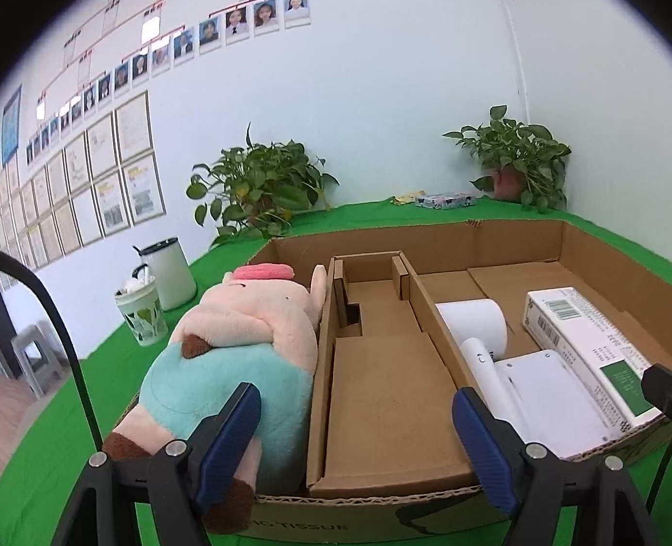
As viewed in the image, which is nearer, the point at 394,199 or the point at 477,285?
the point at 477,285

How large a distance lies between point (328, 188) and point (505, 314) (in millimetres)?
997

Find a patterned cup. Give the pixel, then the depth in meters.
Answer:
(142,316), 0.343 meters

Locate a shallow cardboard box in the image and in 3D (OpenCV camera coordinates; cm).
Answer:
(402, 510), at (2.3, 8.5, 8.0)

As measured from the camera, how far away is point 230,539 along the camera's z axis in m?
0.113

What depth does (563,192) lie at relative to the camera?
82.3 centimetres

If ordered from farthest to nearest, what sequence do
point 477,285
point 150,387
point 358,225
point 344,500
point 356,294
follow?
point 358,225
point 477,285
point 356,294
point 150,387
point 344,500

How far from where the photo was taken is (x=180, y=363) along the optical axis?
0.433 ft

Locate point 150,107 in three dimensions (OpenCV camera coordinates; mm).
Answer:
(-895, -817, 1065)

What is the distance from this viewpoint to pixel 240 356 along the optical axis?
13.7 centimetres

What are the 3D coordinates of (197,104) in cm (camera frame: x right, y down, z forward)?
(-61.8, -75.9, 106.5)

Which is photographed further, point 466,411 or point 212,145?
point 212,145

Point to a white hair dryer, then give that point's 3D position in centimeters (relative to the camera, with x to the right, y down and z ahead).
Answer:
(480,325), at (10.6, 3.7, 19.9)

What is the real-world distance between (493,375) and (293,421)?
0.415 feet

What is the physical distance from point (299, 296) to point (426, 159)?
1.101m

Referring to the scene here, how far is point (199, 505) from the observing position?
0.050 m

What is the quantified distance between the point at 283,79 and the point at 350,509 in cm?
130.9

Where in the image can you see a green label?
[625,387]

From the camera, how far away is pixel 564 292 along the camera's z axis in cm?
23.1

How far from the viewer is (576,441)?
4.23 inches

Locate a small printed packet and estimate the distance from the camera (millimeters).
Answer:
(444, 199), 893 millimeters

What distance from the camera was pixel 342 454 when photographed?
10.7cm

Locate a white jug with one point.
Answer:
[169, 272]
